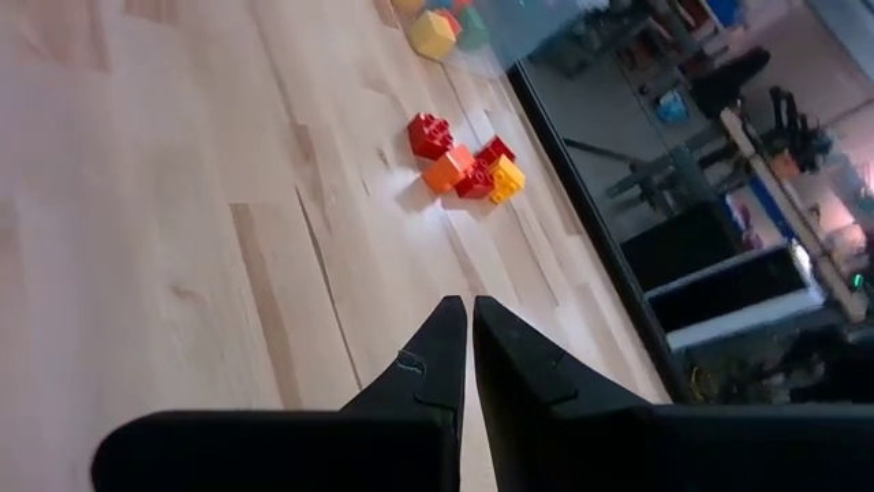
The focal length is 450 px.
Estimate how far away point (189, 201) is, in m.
0.23
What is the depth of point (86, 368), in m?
0.17
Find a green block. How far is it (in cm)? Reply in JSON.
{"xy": [474, 33], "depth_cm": 48.5}
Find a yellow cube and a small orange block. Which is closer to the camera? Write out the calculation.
Yellow cube: pixel (508, 175), depth ≈ 40.5 cm
Small orange block: pixel (447, 171), depth ≈ 35.9 cm
Depths: 35.9 < 40.5
Closer to the camera: small orange block
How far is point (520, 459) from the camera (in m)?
0.07
